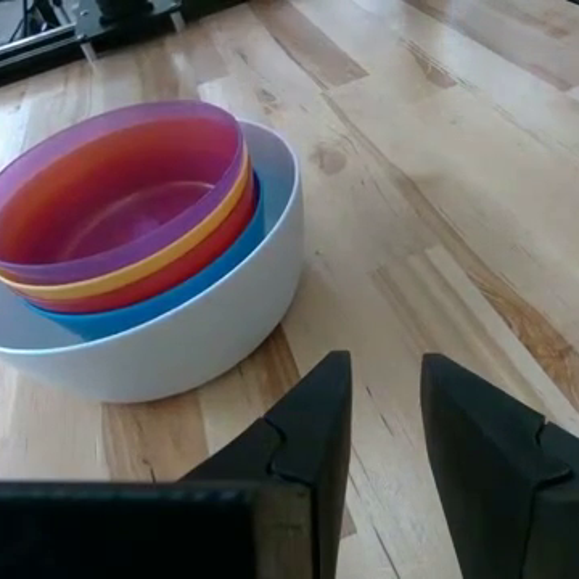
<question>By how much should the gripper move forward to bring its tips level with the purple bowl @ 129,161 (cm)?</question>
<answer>18.0 centimeters</answer>
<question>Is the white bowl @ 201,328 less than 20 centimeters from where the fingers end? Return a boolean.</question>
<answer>true</answer>
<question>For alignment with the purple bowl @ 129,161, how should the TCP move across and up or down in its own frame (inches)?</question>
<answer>left 4.8 inches, up 1.1 inches</answer>
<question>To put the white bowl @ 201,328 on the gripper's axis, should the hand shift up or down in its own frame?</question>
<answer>down</answer>
